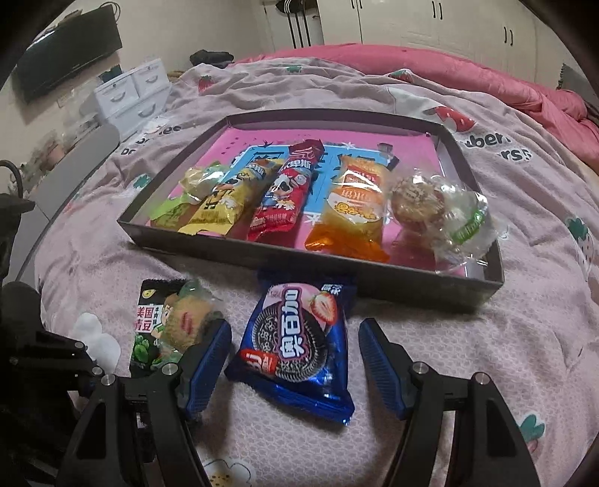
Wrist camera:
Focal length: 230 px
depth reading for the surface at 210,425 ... 9.8 cm
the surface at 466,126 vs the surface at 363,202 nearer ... the surface at 363,202
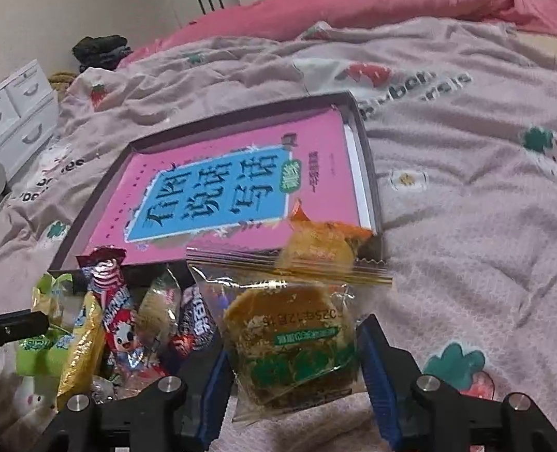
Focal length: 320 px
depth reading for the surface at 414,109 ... 29.6 cm
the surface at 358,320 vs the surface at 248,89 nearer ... the surface at 358,320
